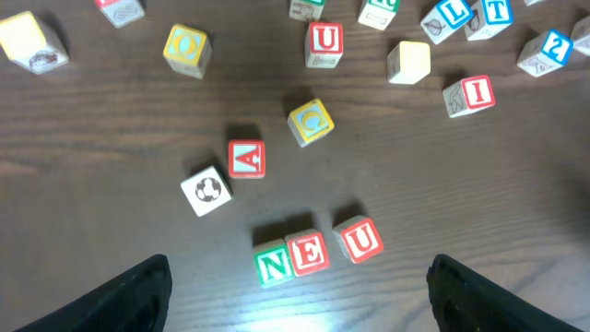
A mislabeled point sits on the yellow-faced cube at <310, 123> although it was supposed to mark the white-faced cube at <546, 53>. Is the mistake an offset to the right or left?
Left.
Gust hitting the white-faced cube at <546, 53> on its outward-facing side: would it move right or left in the photo?
Left.
